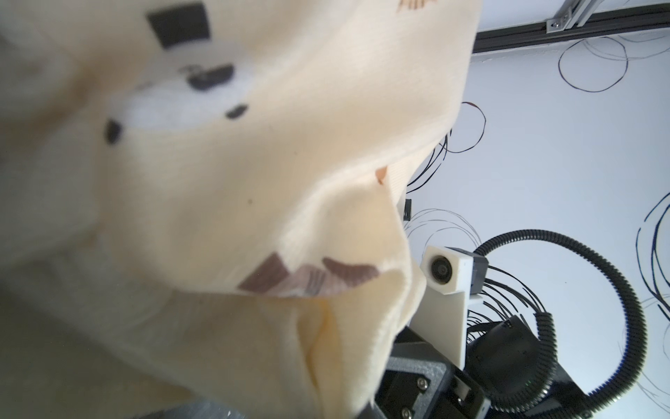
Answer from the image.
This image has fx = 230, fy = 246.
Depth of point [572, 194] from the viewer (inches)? 19.5 inches
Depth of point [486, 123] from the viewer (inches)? 22.2 inches
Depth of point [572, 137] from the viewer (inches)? 20.0 inches
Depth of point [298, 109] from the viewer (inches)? 2.6 inches
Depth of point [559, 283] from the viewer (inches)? 19.2 inches
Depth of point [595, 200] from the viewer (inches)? 19.0 inches
